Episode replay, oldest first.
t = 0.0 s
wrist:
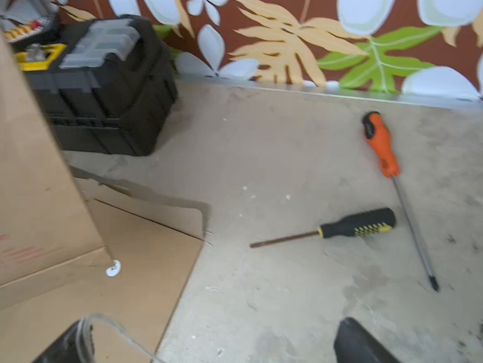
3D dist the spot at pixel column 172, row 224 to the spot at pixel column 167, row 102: 0.267 m
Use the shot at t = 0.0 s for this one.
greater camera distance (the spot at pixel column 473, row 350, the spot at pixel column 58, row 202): The spot at pixel column 473, row 350
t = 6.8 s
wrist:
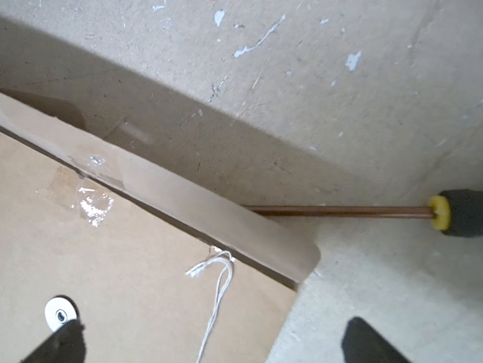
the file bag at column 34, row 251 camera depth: 0.170 m
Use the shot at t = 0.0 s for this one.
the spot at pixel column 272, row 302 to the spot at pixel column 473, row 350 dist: 0.207 m
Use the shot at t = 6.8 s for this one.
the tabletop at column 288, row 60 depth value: 0.143 m
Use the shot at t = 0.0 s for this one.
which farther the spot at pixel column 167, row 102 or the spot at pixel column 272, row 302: The spot at pixel column 167, row 102
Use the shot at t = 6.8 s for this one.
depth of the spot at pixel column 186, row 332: 0.159 m
